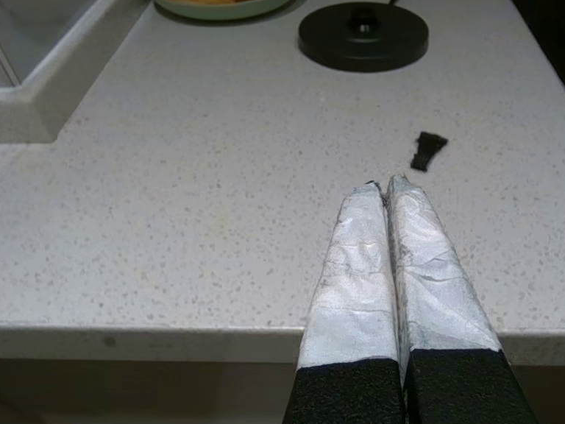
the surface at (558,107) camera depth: 394 mm
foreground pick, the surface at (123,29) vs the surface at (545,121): The surface at (545,121)
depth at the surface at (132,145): 404 mm
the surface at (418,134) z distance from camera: 384 mm
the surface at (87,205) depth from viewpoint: 356 mm
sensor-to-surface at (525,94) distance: 411 mm
